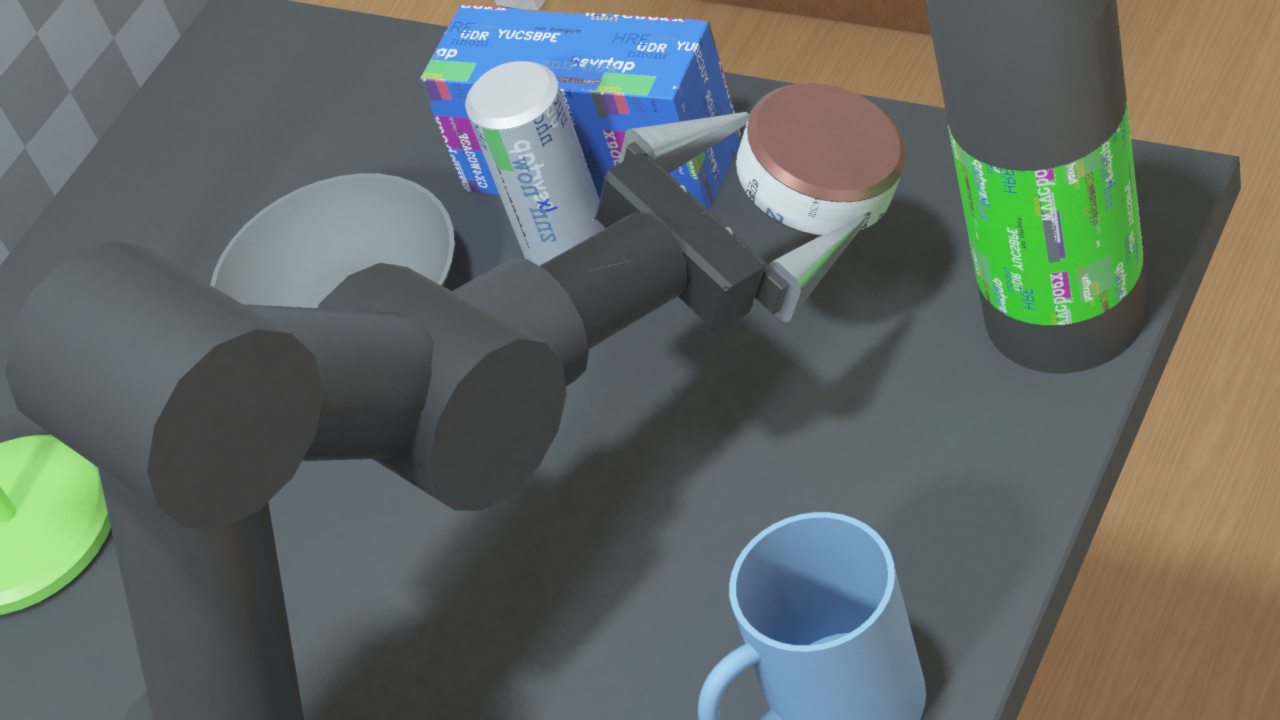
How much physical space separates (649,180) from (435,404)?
20.3 cm

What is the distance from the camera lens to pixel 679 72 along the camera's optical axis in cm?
131.2

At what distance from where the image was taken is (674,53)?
1323 millimetres

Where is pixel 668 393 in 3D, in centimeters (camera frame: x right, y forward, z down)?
(1.6, 128.9, 1.9)

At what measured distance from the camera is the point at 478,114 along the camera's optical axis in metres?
1.273

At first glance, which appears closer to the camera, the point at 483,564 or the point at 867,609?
the point at 867,609

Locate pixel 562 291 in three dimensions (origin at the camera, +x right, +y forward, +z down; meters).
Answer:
(-0.036, 1.086, -0.032)

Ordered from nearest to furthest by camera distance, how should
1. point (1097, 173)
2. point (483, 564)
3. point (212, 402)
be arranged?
point (212, 402), point (1097, 173), point (483, 564)

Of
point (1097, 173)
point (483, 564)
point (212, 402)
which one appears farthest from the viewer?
point (483, 564)

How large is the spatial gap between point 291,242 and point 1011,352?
0.451 meters

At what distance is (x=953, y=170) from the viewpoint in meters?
1.348

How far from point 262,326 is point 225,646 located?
157 millimetres

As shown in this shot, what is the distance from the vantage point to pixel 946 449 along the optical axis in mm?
1219

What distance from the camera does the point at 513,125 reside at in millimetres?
1264

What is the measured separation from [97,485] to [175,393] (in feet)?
1.553

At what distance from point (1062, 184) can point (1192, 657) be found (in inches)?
43.82

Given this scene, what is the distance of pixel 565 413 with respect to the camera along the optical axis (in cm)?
129.7

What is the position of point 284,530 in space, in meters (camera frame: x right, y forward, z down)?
(-0.198, 1.290, 0.095)

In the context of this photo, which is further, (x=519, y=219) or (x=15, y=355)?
(x=519, y=219)

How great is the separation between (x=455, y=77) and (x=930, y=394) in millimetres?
340

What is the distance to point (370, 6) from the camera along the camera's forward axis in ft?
9.970

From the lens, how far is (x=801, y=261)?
1.149 m
